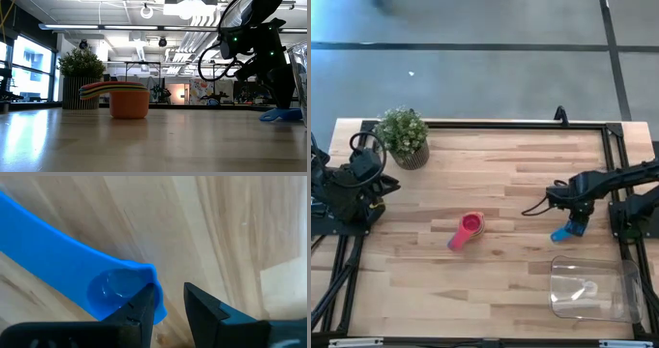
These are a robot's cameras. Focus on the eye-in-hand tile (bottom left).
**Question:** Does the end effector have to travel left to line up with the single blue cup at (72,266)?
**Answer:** Yes

